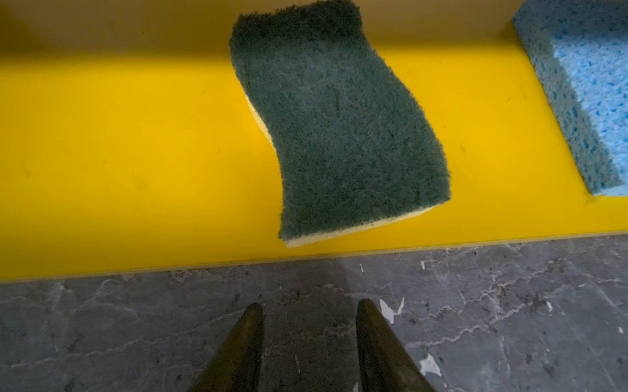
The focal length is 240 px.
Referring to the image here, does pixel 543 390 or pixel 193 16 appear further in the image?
pixel 193 16

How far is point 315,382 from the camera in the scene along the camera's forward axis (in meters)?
0.10

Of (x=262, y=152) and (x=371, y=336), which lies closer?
(x=371, y=336)

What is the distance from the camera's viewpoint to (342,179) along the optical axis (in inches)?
3.58

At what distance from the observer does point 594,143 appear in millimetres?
113

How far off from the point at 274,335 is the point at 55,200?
11.0 cm

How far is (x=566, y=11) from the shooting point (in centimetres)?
13.9

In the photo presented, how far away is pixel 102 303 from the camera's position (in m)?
0.10

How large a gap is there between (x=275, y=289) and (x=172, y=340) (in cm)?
4.5

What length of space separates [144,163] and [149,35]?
7.9 centimetres

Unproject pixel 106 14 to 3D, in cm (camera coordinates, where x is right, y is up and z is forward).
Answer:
(-12.6, 10.4, 14.1)

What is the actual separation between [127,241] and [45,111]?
0.267 feet

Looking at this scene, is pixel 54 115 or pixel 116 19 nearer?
pixel 54 115

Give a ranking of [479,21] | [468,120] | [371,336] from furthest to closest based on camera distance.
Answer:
1. [479,21]
2. [468,120]
3. [371,336]

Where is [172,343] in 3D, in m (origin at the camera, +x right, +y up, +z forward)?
(-0.058, -0.056, 0.101)

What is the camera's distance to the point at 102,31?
0.14 meters

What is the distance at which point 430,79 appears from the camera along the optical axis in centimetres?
13.6

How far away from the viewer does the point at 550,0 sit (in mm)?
141

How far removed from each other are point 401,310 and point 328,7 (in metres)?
0.14

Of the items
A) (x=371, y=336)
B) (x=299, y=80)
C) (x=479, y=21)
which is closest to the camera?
(x=371, y=336)

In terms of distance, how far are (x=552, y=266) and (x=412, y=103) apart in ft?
0.33

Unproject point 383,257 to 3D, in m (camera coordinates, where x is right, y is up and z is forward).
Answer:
(0.033, -0.027, 0.117)

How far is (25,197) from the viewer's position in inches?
4.13
